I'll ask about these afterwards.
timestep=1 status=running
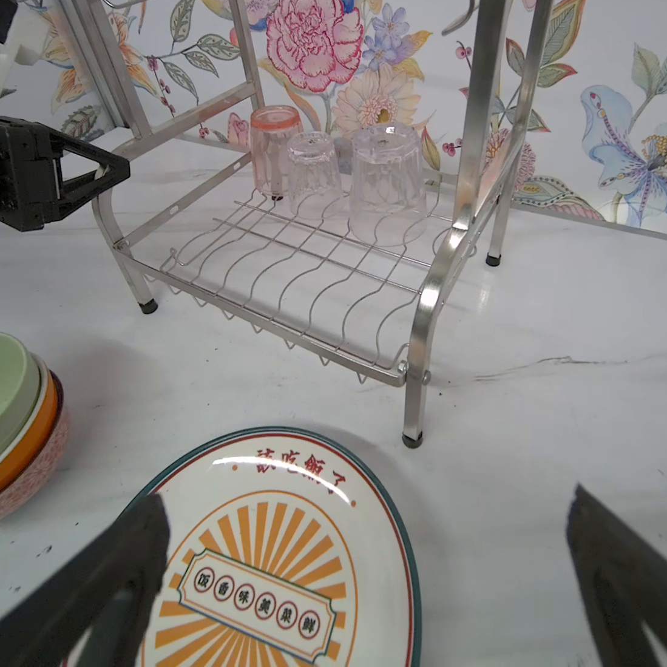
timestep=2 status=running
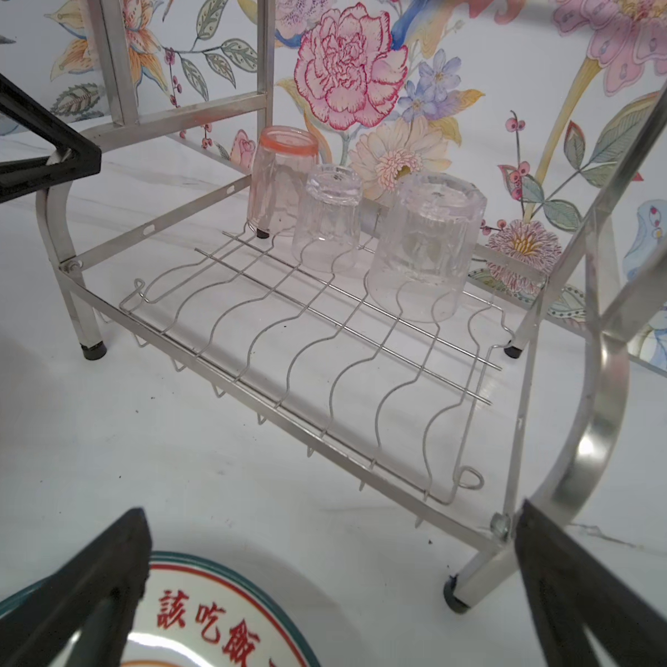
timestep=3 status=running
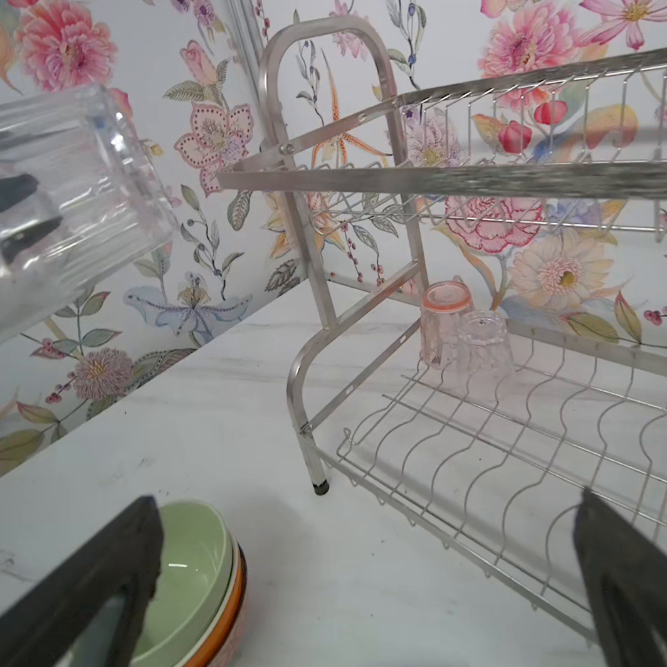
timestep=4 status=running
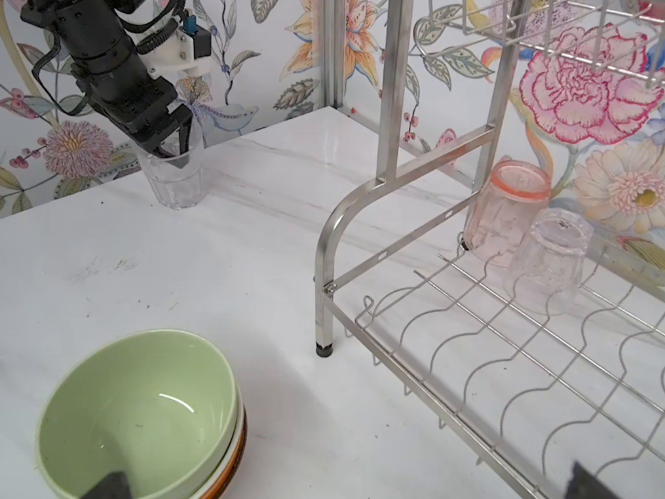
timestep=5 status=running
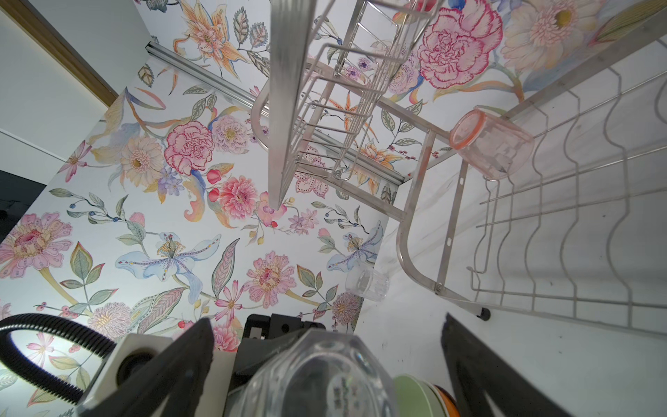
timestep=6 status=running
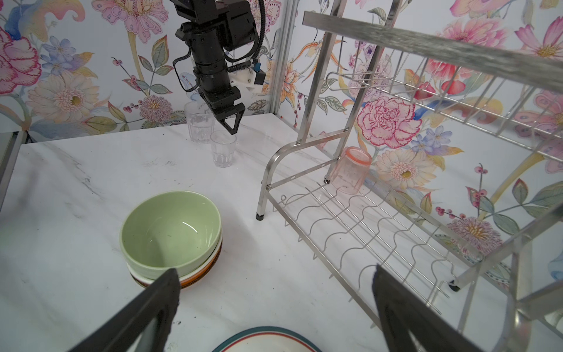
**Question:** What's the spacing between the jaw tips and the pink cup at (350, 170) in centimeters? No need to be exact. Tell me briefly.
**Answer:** approx 36 centimetres

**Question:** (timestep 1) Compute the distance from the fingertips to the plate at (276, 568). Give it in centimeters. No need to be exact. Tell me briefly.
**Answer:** I'd put it at 21 centimetres.

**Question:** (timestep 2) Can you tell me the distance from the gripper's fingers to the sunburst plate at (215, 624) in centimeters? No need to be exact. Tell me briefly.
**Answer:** The gap is 13 centimetres.

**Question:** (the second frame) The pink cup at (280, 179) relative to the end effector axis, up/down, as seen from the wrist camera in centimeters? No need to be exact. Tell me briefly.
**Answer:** Should be 4 centimetres up.

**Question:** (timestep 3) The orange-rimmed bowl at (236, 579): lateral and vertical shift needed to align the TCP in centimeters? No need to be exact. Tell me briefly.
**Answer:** Adjust 9 centimetres left and 24 centimetres down.

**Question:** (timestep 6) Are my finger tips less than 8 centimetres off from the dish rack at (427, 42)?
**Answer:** no

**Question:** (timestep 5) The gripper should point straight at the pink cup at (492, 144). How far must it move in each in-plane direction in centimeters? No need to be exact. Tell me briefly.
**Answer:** It needs 22 centimetres right and 1 centimetre up.

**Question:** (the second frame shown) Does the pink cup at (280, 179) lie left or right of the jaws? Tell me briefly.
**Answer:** Hmm, left.

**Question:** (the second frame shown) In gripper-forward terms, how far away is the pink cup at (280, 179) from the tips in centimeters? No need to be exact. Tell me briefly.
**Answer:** 30 centimetres along the approach axis.

